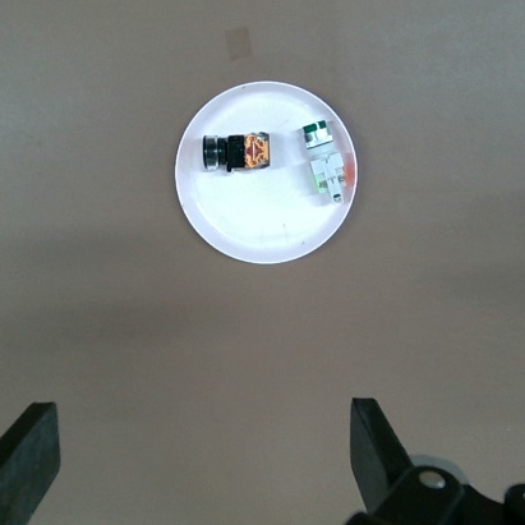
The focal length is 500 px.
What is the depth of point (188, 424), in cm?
56.4
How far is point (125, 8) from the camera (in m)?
0.50
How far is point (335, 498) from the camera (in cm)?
56.7
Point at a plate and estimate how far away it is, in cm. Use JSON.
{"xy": [267, 215], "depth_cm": 52.0}
